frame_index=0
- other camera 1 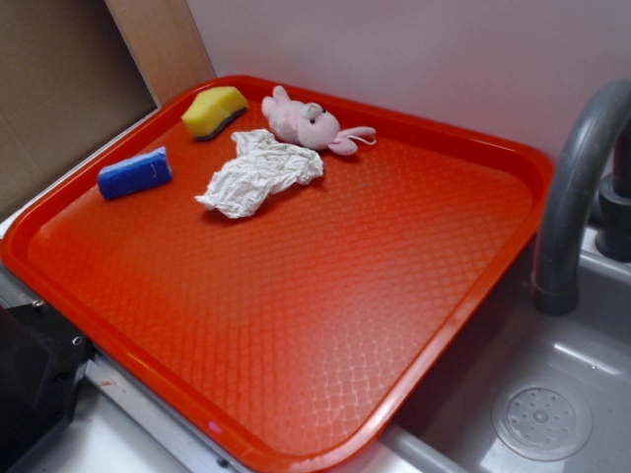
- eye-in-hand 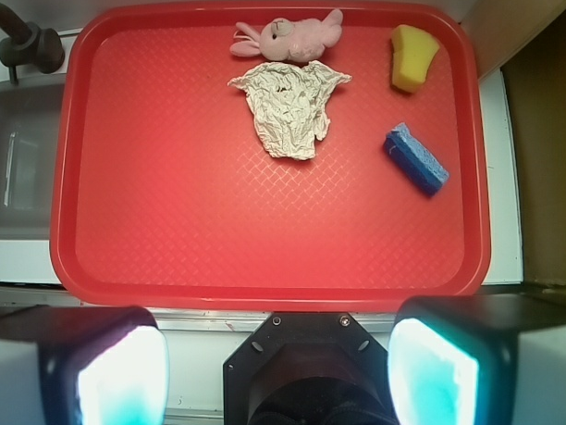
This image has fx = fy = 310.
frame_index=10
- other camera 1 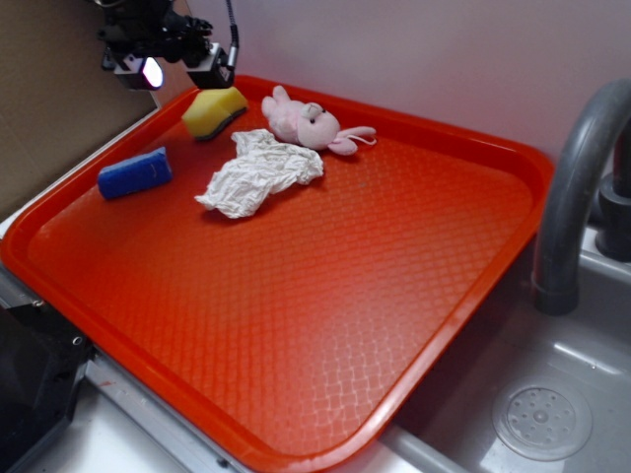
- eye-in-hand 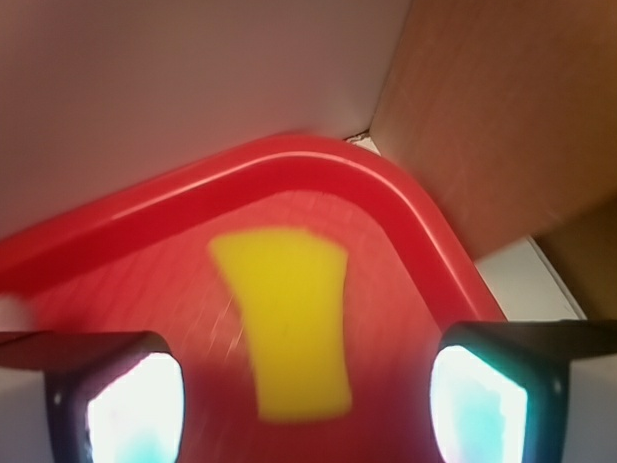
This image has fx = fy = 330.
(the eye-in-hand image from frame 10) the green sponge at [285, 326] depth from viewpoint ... 0.121 m
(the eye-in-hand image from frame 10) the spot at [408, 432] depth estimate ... 0.112 m
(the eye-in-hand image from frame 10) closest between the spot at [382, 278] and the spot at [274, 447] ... The spot at [274, 447]
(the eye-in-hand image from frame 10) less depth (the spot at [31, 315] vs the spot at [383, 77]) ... The spot at [31, 315]
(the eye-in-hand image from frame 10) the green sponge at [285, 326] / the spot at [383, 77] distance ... 0.111 m
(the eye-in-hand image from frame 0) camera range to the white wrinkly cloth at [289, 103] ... 0.293 m
